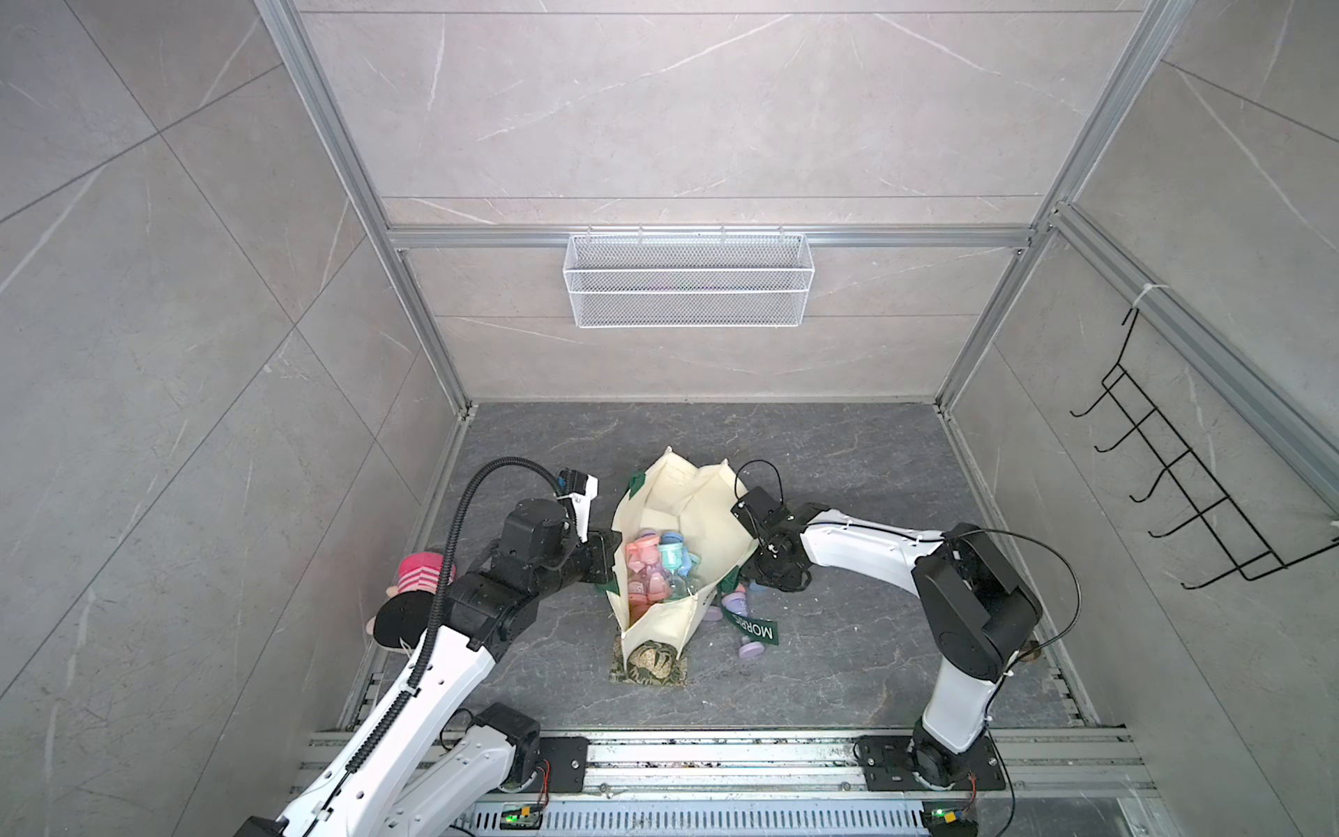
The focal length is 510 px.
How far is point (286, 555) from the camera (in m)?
0.730
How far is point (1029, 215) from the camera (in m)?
0.929
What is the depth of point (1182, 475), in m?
0.699
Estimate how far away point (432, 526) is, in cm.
104.5
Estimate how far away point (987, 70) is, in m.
0.761
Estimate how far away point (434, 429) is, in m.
1.175
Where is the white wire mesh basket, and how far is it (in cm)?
(738, 289), 95.6 cm
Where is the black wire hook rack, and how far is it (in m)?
(1254, 556), 0.594 m
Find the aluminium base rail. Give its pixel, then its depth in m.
(645, 783), 0.743 m
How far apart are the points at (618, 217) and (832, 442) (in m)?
0.660
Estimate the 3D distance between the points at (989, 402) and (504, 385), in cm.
112.6
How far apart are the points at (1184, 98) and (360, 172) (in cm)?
122.2
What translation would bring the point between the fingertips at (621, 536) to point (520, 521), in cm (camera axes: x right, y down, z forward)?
-8.1, -5.5, -21.6
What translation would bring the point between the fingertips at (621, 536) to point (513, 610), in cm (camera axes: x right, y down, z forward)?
-8.0, 3.1, -24.0
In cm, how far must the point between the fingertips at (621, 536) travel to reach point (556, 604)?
26.2
